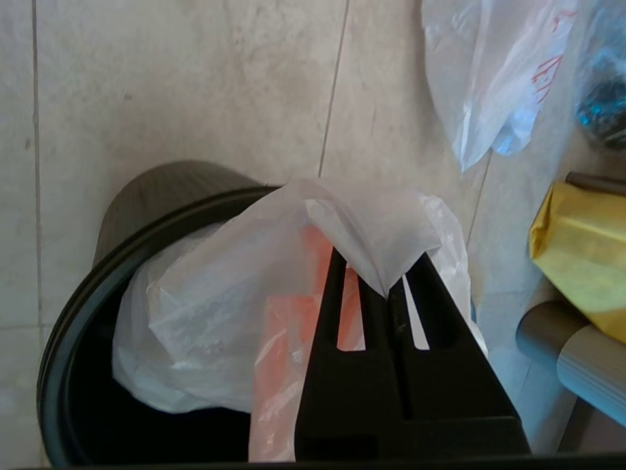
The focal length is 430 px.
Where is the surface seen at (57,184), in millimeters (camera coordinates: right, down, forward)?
(-253, -50, 438)

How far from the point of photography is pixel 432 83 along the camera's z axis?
21.51 inches

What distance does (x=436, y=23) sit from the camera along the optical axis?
0.53 m

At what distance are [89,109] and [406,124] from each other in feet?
1.27

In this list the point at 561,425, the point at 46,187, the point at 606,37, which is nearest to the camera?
the point at 46,187

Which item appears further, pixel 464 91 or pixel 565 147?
pixel 565 147

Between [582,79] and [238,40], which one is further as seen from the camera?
[582,79]

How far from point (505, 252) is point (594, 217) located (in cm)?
15.4

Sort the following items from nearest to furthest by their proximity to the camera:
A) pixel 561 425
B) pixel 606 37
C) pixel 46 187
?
pixel 46 187 < pixel 606 37 < pixel 561 425

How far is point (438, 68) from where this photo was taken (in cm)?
53.4

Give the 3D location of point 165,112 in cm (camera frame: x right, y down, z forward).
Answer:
(-15.6, -12.9, 46.0)

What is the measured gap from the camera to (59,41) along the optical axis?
40.4cm

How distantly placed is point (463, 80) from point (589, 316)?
0.54 meters

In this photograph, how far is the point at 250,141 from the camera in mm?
510

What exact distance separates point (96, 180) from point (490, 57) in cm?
45.1

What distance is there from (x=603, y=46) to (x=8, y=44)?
0.82m

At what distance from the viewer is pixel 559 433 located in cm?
112.0

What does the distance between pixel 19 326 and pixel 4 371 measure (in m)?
0.06

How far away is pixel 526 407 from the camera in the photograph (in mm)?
988

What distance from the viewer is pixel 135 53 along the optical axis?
0.43 meters

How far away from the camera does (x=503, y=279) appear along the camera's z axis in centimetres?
79.5

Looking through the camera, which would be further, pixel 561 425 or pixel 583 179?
pixel 561 425

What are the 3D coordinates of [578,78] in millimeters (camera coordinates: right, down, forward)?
(458, -270, 715)
